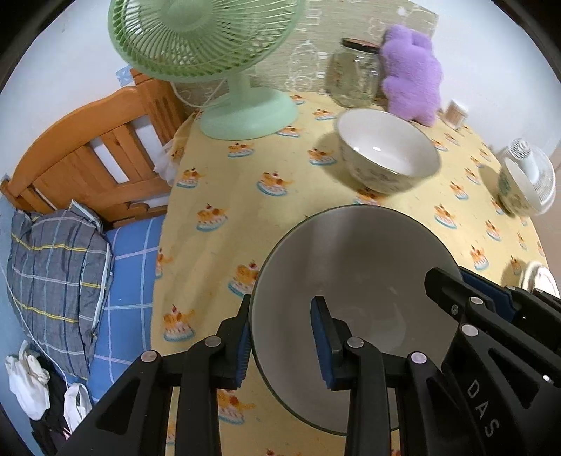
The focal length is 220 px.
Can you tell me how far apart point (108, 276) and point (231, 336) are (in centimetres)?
64.3

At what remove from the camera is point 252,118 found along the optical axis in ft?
0.95

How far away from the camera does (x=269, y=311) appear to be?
106mm

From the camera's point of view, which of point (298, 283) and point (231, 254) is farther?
point (231, 254)

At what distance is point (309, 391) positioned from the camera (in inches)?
3.62

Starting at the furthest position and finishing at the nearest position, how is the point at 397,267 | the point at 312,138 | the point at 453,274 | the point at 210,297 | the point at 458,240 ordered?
the point at 312,138, the point at 458,240, the point at 210,297, the point at 397,267, the point at 453,274

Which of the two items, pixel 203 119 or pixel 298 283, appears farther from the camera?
pixel 203 119

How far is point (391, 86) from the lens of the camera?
285 millimetres

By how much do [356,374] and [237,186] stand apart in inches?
8.98

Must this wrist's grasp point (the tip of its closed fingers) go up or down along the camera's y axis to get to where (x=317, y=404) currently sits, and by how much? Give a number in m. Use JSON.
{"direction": "down", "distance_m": 0.045}

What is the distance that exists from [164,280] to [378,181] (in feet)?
0.77

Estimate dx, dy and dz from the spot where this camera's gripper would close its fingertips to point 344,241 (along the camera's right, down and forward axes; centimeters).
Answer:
(3.9, -3.7, 0.2)

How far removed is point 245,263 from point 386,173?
0.512ft

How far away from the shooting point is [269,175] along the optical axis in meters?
0.25

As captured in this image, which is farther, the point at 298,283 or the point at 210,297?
the point at 210,297

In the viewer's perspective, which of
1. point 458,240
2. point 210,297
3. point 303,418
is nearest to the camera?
point 303,418

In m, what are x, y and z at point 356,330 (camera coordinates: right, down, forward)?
(0.053, 0.063, 0.142)

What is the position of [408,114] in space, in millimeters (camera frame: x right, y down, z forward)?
(245, -254, 311)

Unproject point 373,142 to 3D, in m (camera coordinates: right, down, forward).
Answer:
(0.115, -0.130, 0.235)

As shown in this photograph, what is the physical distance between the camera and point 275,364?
0.301 feet

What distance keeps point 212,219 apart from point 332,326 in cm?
17.8

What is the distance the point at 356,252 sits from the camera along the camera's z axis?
136mm

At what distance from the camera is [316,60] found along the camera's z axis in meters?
0.31

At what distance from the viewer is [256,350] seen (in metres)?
0.09

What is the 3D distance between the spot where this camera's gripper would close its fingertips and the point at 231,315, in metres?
0.07

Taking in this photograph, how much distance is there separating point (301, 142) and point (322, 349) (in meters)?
0.28

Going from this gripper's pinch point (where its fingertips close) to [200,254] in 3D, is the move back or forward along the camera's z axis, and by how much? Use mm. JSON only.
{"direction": "forward", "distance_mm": 74}
